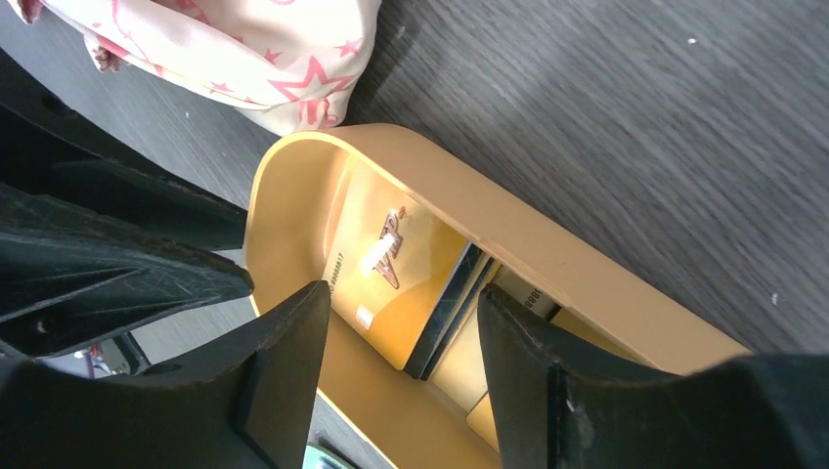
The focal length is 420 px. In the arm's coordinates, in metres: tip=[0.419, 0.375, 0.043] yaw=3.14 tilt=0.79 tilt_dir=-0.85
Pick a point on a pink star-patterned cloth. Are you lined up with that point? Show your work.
Pink star-patterned cloth: pixel (269, 56)
Spot straight below the gripper: (416, 281)
Error right in the image ≈ -0.029 m
Error up in the image ≈ 0.077 m
Image right, in the arm's axes = (cos(yaw), sin(yaw)) = (cos(3.14), sin(3.14)) = (-1.000, 0.002)
Image up, in the arm's axes = (-sin(yaw), cos(yaw)) = (-0.002, -1.000)
Move = error right × image right + error up × image up = -0.029 × (-1.000, 0.002) + 0.077 × (-0.002, -1.000) = (0.029, -0.077) m
Target = tip + move = (0.419, 0.375) + (0.029, -0.077) = (0.448, 0.298) m
Length of the move = √(0.029² + (-0.077)²) = 0.082 m
Lined up (within 0.02 m)? 0.082 ≥ 0.02, so no
